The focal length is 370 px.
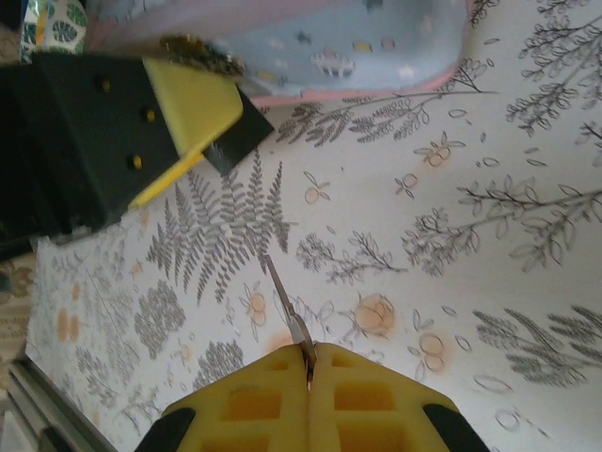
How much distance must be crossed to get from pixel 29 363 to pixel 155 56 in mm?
525

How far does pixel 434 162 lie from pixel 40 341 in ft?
1.749

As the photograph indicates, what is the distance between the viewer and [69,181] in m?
0.128

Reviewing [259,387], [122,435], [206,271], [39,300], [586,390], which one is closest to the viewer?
[259,387]

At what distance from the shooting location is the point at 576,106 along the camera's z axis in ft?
0.374

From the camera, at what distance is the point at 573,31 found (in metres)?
0.116

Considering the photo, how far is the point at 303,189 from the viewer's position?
0.616 feet

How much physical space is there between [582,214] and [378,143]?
0.260ft

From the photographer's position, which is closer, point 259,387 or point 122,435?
point 259,387

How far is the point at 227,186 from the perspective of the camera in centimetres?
23.1

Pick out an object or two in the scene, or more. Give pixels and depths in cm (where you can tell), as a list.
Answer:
- clear bluish box [329,46]
- key [283,299]
- patterned desk [489,235]: 12.7 cm
- padlock [237,141]: 15.9 cm

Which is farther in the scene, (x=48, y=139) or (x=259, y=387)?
(x=48, y=139)

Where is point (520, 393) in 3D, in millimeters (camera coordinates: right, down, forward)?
(70, 54, 117)

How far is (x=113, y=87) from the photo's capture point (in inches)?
4.84

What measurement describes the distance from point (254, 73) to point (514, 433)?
0.168 m

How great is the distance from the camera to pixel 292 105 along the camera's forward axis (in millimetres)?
198

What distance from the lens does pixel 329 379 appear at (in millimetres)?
73

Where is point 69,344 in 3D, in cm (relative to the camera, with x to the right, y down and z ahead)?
(-25.6, 12.9, 39.6)
